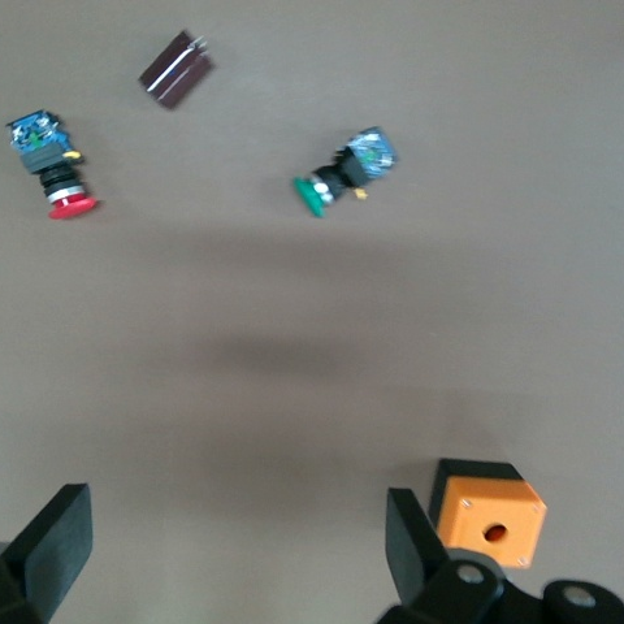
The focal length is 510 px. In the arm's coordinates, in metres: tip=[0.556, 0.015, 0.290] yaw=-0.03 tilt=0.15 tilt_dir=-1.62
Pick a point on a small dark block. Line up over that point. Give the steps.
Small dark block: at (176, 68)
Spot straight below the gripper: (261, 293)
Gap right in the image ≈ -0.060 m
Gap up in the image ≈ 0.180 m
Image right, in the arm's axes = (cos(yaw), sin(yaw)) = (cos(-0.03), sin(-0.03)) = (1.000, -0.030)
Image up, in the arm's axes = (-sin(yaw), cos(yaw)) = (0.030, 1.000)
Move = gap right × image right + gap up × image up = -0.060 × (1.000, -0.030) + 0.180 × (0.030, 1.000) = (-0.055, 0.182) m
New position = tip + move = (0.556, 0.015) + (-0.055, 0.182) = (0.501, 0.197) m
Length of the move = √((-0.055)² + 0.182²) = 0.190 m
Lined up already (within 0.02 m)? 0.190 ≥ 0.02, so no
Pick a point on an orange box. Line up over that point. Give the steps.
Orange box: at (488, 515)
Spot straight below the gripper: (261, 293)
Gap right in the image ≈ 0.200 m
Gap up in the image ≈ -0.193 m
Image right, in the arm's axes = (cos(yaw), sin(yaw)) = (cos(-0.03), sin(-0.03)) = (1.000, -0.030)
Image up, in the arm's axes = (-sin(yaw), cos(yaw)) = (0.030, 1.000)
Move = gap right × image right + gap up × image up = 0.200 × (1.000, -0.030) + (-0.193) × (0.030, 1.000) = (0.194, -0.199) m
New position = tip + move = (0.556, 0.015) + (0.194, -0.199) = (0.750, -0.184) m
Length of the move = √(0.194² + (-0.199)²) = 0.278 m
Lined up already (within 0.02 m)? 0.278 ≥ 0.02, so no
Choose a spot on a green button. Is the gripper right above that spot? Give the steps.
Green button: at (345, 169)
Spot straight below the gripper: (261, 293)
Gap right in the image ≈ 0.068 m
Gap up in the image ≈ 0.105 m
Image right, in the arm's axes = (cos(yaw), sin(yaw)) = (cos(-0.03), sin(-0.03)) = (1.000, -0.030)
Image up, in the arm's axes = (-sin(yaw), cos(yaw)) = (0.030, 1.000)
Move = gap right × image right + gap up × image up = 0.068 × (1.000, -0.030) + 0.105 × (0.030, 1.000) = (0.071, 0.103) m
New position = tip + move = (0.556, 0.015) + (0.071, 0.103) = (0.627, 0.118) m
Length of the move = √(0.071² + 0.103²) = 0.125 m
Lined up (within 0.02 m)? 0.125 ≥ 0.02, so no
